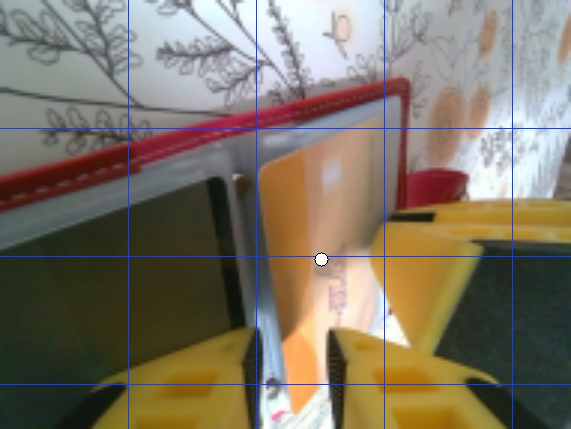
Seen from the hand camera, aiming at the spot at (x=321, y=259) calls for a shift up.
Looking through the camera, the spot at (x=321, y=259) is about 101 millimeters away.
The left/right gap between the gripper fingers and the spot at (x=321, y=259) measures 8 millimeters right.
